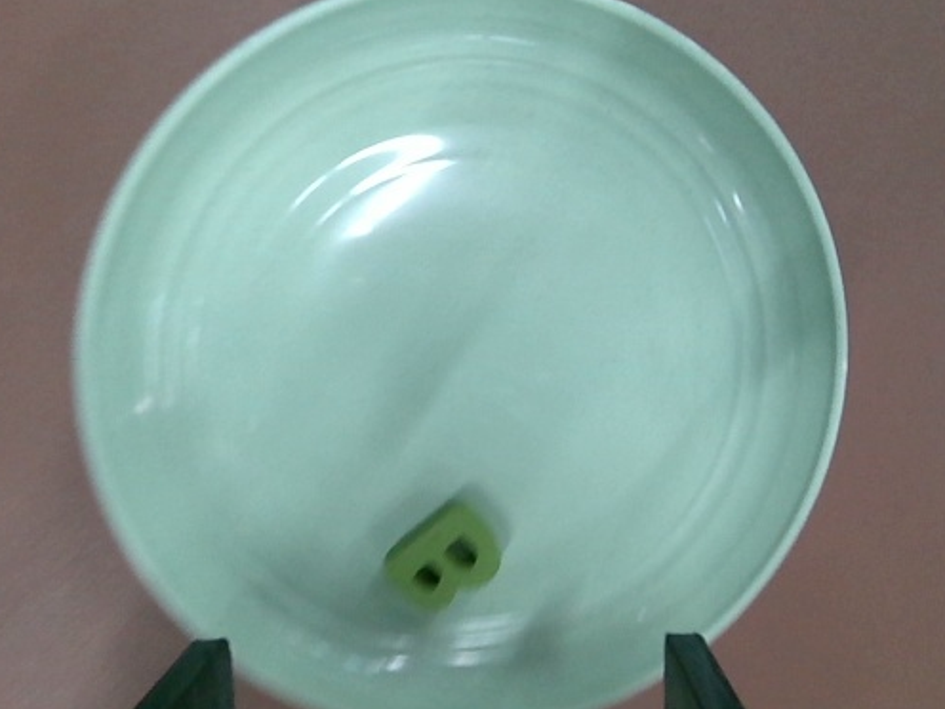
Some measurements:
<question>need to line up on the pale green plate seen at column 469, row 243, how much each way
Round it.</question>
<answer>That's 0 centimetres right and 9 centimetres up.</answer>
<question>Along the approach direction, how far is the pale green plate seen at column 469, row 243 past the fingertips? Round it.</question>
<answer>5 centimetres ahead.</answer>
